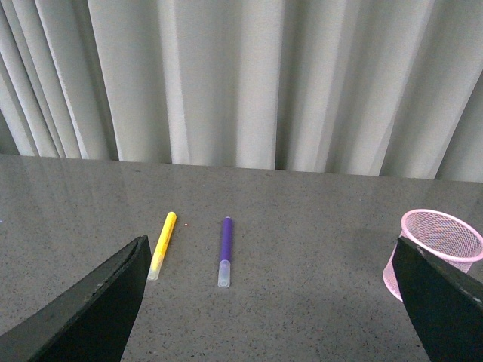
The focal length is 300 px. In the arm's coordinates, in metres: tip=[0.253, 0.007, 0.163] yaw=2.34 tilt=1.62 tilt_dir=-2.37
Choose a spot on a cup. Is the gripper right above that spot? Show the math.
Cup: at (444, 239)
Spot straight below the gripper: below the image
Gap right in the image ≈ 0.260 m
Gap up in the image ≈ 0.231 m
Image right, in the arm's axes = (cos(yaw), sin(yaw)) = (cos(2.34), sin(2.34)) = (-0.696, 0.718)
Image up, in the arm's axes = (-sin(yaw), cos(yaw)) = (-0.718, -0.696)
Move = gap right × image right + gap up × image up = 0.260 × (-0.696, 0.718) + 0.231 × (-0.718, -0.696) = (-0.347, 0.026) m
Goal = tip + move = (0.253, 0.007) + (-0.347, 0.026) = (-0.094, 0.033) m
Length of the move = √((-0.347)² + 0.026²) = 0.348 m
Lined up (within 0.02 m)? 0.348 ≥ 0.02, so no
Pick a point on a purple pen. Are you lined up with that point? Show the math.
Purple pen: at (225, 250)
Spot straight below the gripper: below the image
Gap right in the image ≈ -0.026 m
Gap up in the image ≈ 0.265 m
Image right, in the arm's axes = (cos(yaw), sin(yaw)) = (cos(2.34), sin(2.34)) = (-0.696, 0.718)
Image up, in the arm's axes = (-sin(yaw), cos(yaw)) = (-0.718, -0.696)
Move = gap right × image right + gap up × image up = -0.026 × (-0.696, 0.718) + 0.265 × (-0.718, -0.696) = (-0.172, -0.203) m
Goal = tip + move = (0.253, 0.007) + (-0.172, -0.203) = (0.081, -0.196) m
Length of the move = √((-0.172)² + (-0.203)²) = 0.266 m
Lined up (within 0.02 m)? 0.266 ≥ 0.02, so no
